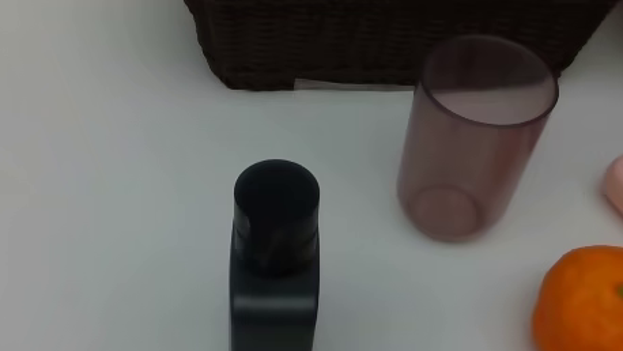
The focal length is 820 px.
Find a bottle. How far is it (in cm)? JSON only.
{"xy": [272, 293], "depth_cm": 29.7}
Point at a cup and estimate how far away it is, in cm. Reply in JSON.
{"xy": [472, 138], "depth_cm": 38.8}
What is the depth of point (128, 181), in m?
0.481
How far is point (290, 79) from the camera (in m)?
0.523
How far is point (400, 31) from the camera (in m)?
0.490
